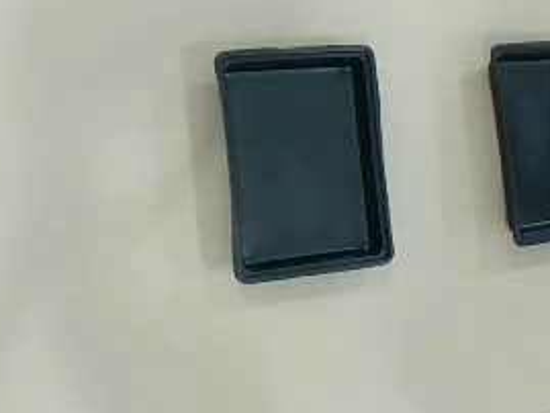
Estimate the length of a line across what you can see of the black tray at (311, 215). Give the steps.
Physical size: about 18.8 cm
Opposite edges: (294, 50), (314, 271)
Size in pixels = sqrt((314 - 294)^2 + (271 - 50)^2) = 222 px
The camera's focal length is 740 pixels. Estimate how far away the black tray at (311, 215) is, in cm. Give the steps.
Depth = focal length * physical size / size in pixels = 740 * 18.8 / 222 = 62.7 cm
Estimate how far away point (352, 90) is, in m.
0.64
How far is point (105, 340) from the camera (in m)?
0.59
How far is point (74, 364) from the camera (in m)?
0.58
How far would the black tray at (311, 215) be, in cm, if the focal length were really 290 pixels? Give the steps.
Depth = focal length * physical size / size in pixels = 290 * 18.8 / 222 = 24.6 cm
